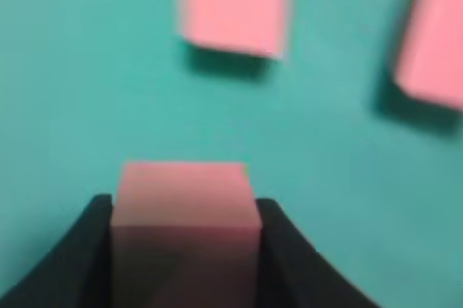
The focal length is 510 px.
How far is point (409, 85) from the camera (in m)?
0.152
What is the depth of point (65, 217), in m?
0.239
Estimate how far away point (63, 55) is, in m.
0.211
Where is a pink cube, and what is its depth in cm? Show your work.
Pixel: (186, 224)
Edges: (113, 257), (257, 257)
Size in the image = 257 - 113 = 144 px
Real size: about 2.7 cm
Distance = focal length * real size / size in the image = 510 * 2.7 / 144 = 9.6 cm
